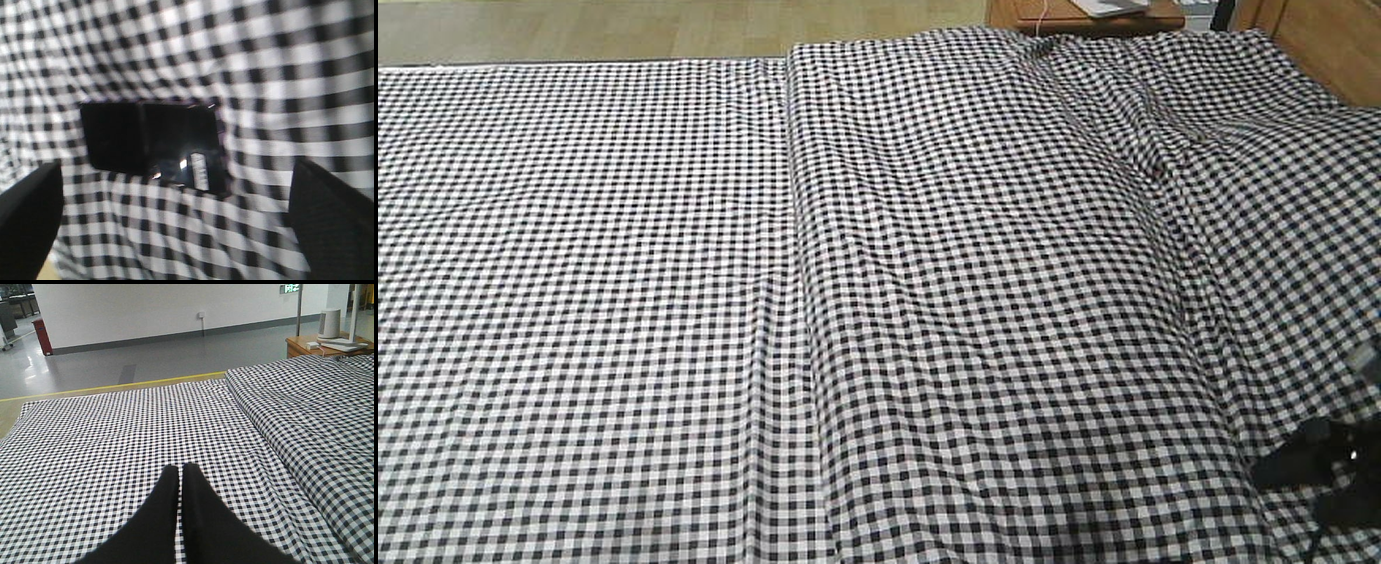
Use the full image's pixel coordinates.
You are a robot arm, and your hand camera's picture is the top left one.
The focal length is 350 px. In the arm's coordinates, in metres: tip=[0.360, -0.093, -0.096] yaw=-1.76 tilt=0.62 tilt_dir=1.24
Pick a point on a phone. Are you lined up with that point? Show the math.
Phone: pixel (153, 143)
Spot straight below the gripper: (289, 106)
Offset right in the image ≈ -0.119 m
Offset up in the image ≈ -0.061 m
Image right, in the arm's axes = (cos(yaw), sin(yaw)) = (cos(-1.76), sin(-1.76)) = (-0.188, -0.982)
Image up, in the arm's axes = (-sin(yaw), cos(yaw)) = (0.982, -0.188)
Move = offset right × image right + offset up × image up = -0.119 × (-0.188, -0.982) + (-0.061) × (0.982, -0.188) = (-0.038, 0.128) m
Target = tip + move = (0.360, -0.093) + (-0.038, 0.128) = (0.322, 0.035) m
Length of the move = √((-0.038)² + 0.128²) = 0.134 m
Lined up (within 0.02 m)? 0.134 ≥ 0.02, so no
